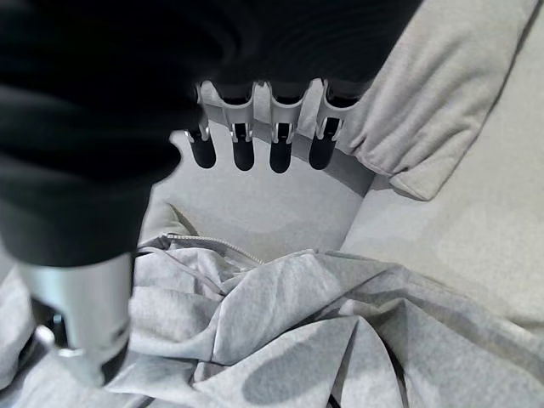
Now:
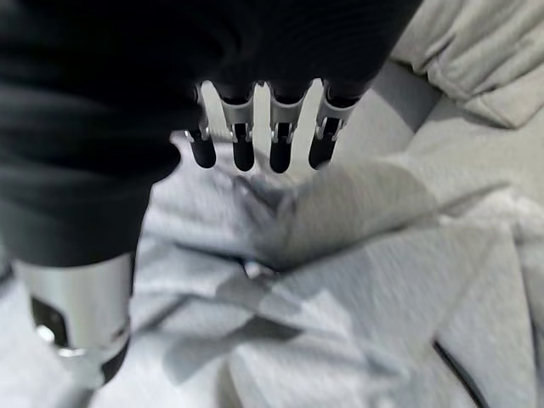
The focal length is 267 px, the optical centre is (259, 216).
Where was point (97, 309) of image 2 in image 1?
on the gripper
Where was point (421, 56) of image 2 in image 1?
[347, 147]
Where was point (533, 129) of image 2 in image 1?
[440, 201]
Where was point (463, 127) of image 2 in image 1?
[393, 197]
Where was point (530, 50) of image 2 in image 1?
[426, 141]
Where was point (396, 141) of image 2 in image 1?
[348, 207]
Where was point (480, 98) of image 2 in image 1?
[398, 176]
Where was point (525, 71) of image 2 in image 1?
[426, 155]
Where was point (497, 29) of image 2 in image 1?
[397, 128]
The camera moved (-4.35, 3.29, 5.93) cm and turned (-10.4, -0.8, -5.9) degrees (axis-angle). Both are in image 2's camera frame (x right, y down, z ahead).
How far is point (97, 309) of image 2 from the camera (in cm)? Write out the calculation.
In image 1: it moves with the camera, so can't triangulate
Depth ≈ 6.1 cm
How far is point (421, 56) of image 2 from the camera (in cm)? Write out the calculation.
In image 1: (347, 147)
Lens distortion: small
Corrected for the turn = (347, 147) rotated by (10.4, 0.8, 5.9) degrees = (367, 102)
Disparity in x = 367 - 421 = -54 px
Pixels from centre = 367 - 259 = 108 px
Depth = (focal length · move right - pixels from centre · move ahead) / disparity = (267 · (-4.35) - 108 · 5.93) / (-54) = (-1161.45 - 640.44) / (-54) = -1801.89 / (-54) = 33.4 cm
